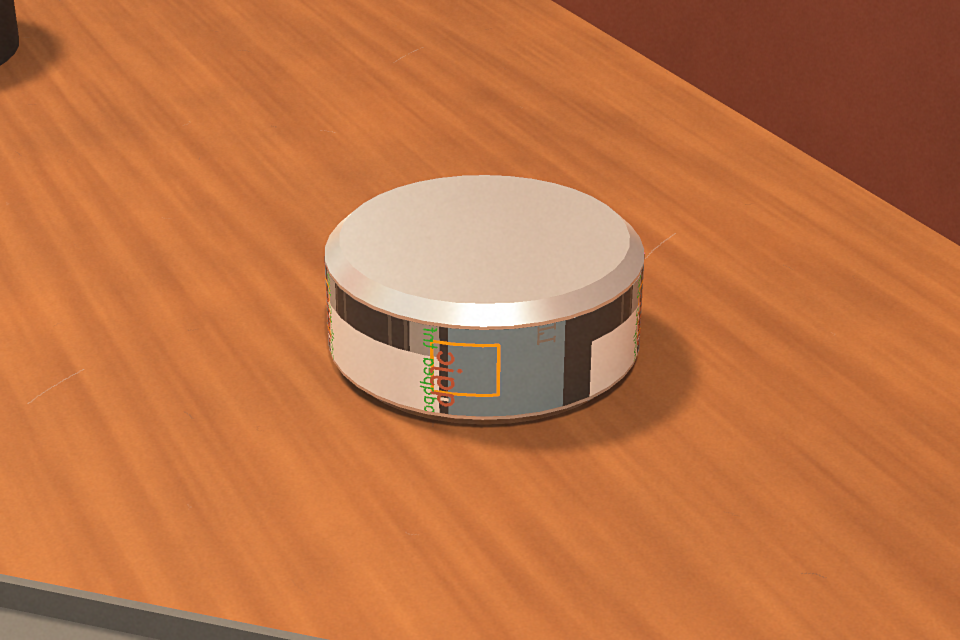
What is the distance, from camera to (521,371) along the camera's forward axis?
1.385 ft

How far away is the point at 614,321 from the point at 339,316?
0.071 m

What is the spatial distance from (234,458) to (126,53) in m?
0.297

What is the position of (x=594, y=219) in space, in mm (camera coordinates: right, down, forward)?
(31, -27, 458)

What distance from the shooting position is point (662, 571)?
1.247 feet

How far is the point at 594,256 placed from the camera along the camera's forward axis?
43.9 centimetres

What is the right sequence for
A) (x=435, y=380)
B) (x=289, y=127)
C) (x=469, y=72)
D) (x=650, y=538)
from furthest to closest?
(x=469, y=72)
(x=289, y=127)
(x=435, y=380)
(x=650, y=538)

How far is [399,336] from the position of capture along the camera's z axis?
1.386 ft

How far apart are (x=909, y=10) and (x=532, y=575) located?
0.240 meters

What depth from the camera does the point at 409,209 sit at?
1.520 feet

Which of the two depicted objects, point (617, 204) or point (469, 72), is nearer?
point (617, 204)

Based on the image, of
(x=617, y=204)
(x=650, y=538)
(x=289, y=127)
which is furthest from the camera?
(x=289, y=127)

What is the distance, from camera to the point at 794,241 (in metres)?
0.526

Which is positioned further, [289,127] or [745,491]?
[289,127]

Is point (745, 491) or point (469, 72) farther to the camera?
point (469, 72)

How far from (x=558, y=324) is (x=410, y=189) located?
78 mm

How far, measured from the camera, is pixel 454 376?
0.422 metres

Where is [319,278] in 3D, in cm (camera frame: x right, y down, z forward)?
(-4.8, -1.2, 50.3)

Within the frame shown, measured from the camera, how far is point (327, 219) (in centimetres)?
53.8

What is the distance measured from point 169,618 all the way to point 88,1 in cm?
43.6

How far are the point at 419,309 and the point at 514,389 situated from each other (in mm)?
31

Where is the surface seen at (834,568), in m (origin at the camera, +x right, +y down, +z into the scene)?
(0.080, 0.056, 0.381)

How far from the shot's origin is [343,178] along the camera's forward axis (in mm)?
566
